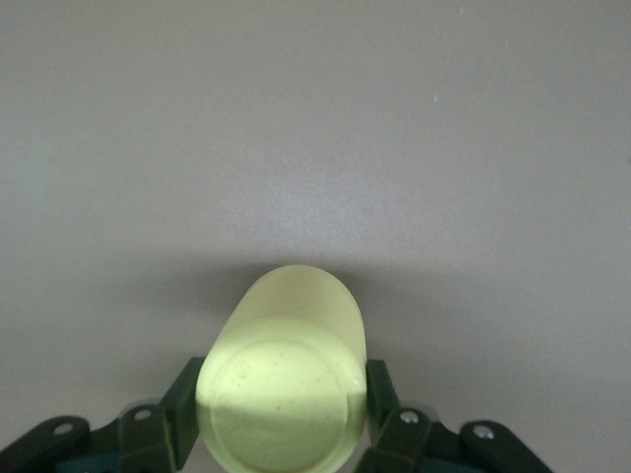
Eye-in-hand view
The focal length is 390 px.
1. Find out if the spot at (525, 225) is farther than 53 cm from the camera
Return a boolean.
false
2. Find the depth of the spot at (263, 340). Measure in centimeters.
13.1 cm
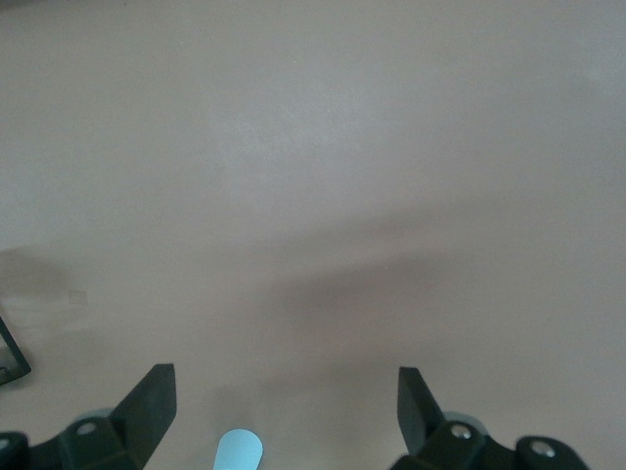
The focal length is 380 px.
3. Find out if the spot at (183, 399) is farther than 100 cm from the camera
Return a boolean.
false
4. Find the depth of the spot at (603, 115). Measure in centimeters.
54.1 cm
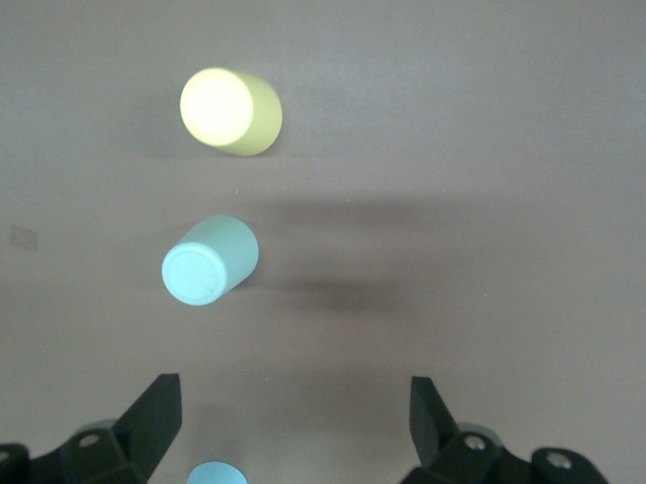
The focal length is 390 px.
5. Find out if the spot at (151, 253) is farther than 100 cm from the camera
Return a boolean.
false
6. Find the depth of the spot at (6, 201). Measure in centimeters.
40.5 cm
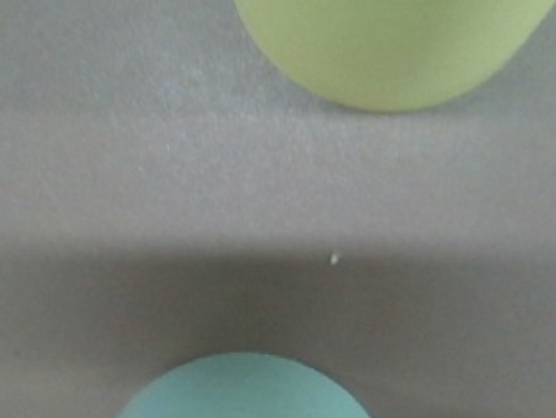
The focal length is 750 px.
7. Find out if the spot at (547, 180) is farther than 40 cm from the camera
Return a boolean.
false
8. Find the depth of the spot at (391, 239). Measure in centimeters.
18.0 cm
